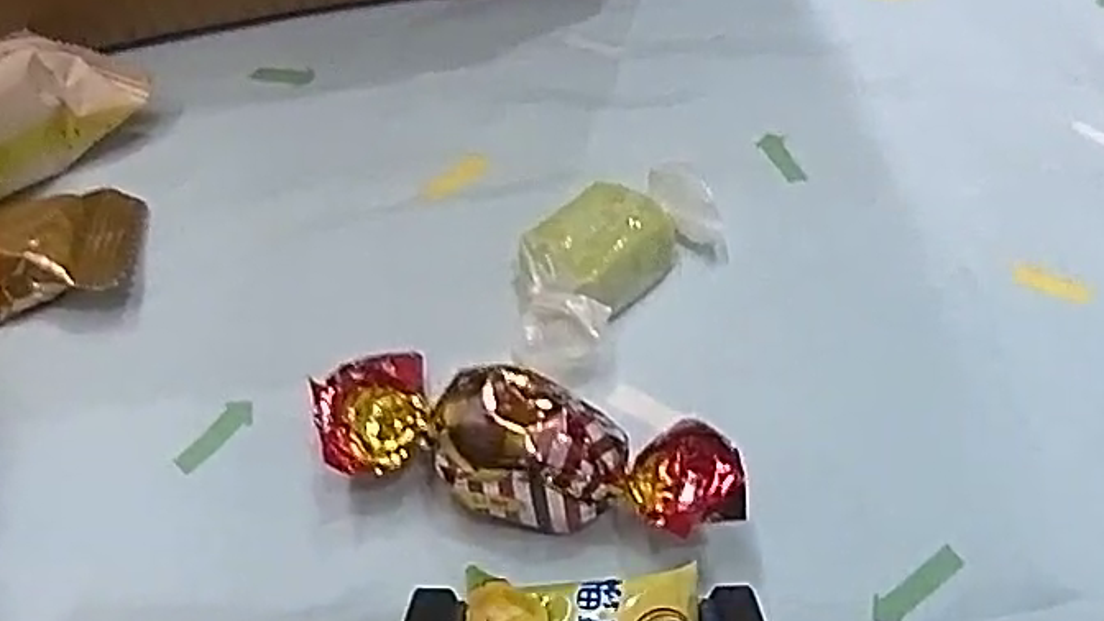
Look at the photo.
Tell me the distance from the camera to the round foil candy at (x=689, y=477). (in inches)
Answer:
5.2 in
Set the gripper width for the round foil candy at (x=689, y=477): how wide is it (inches)?
Answer:
0.7 in
